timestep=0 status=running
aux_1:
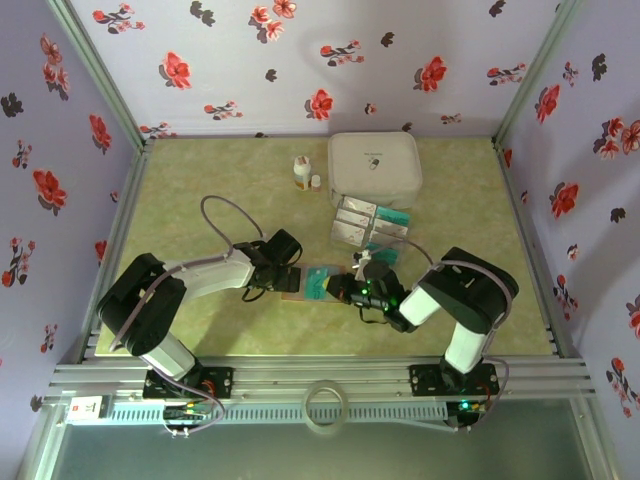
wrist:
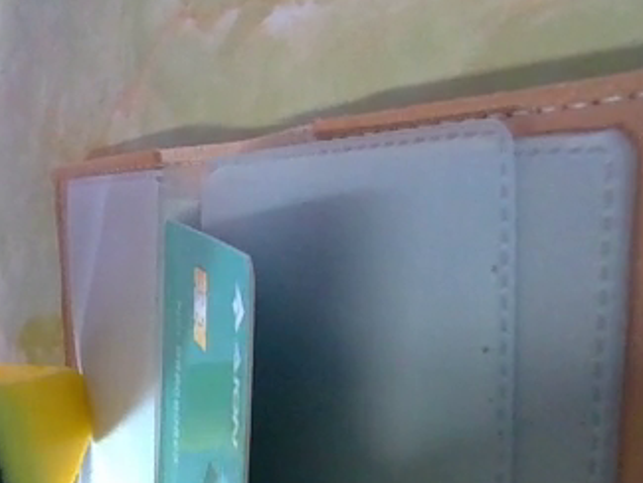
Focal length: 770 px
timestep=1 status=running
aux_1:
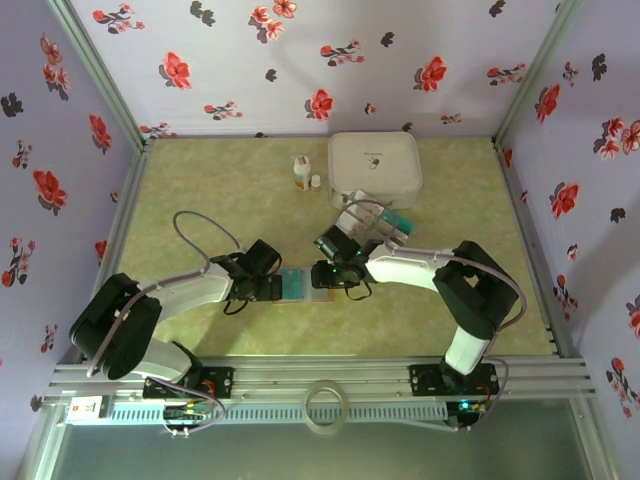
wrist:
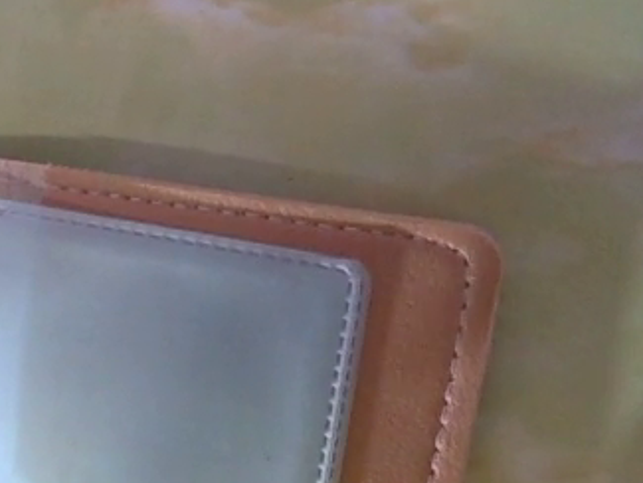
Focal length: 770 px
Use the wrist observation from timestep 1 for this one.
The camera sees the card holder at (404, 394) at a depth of 98mm.
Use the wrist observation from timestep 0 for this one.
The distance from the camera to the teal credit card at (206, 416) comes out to 109mm.
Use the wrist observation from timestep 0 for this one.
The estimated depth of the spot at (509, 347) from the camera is 81mm.
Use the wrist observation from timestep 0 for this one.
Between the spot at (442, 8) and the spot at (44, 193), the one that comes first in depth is the spot at (442, 8).
